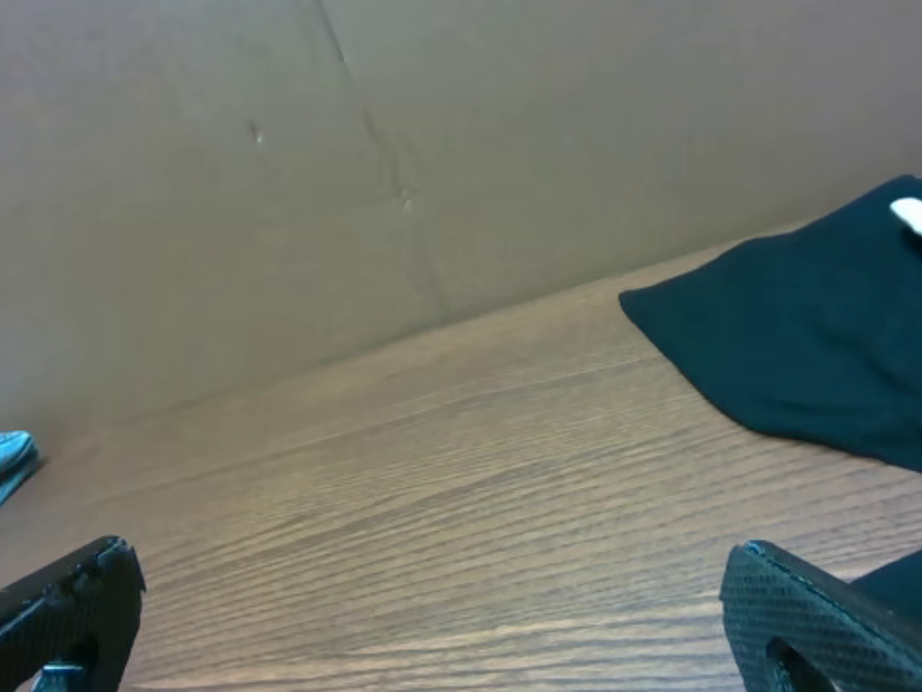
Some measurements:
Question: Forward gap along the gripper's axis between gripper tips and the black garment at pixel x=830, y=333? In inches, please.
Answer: 11.5

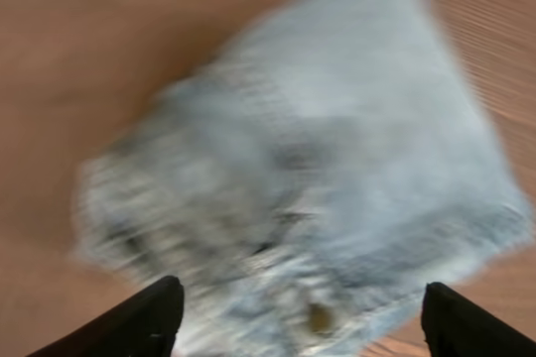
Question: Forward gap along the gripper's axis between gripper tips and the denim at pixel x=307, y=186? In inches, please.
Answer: 6.1

